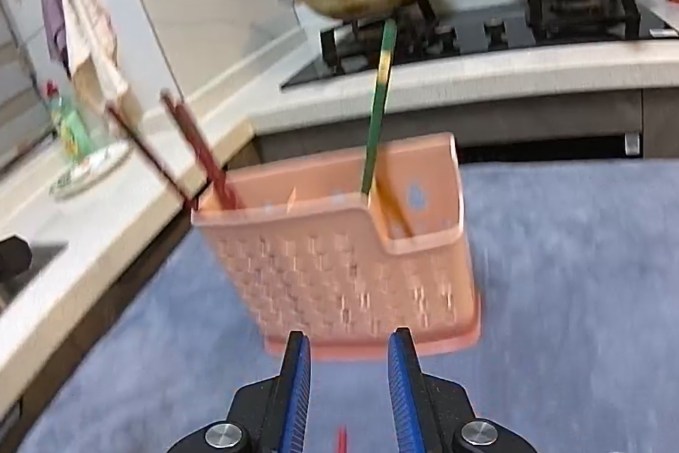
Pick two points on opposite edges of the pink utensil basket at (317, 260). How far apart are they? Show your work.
Physical size ≈ 15.8 cm
Edges: (318, 154), (351, 357)
Apparent size = √((351 - 318)² + (357 - 154)²) = 206 px
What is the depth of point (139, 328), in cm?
47.2
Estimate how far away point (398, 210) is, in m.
0.336
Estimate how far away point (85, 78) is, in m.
0.819
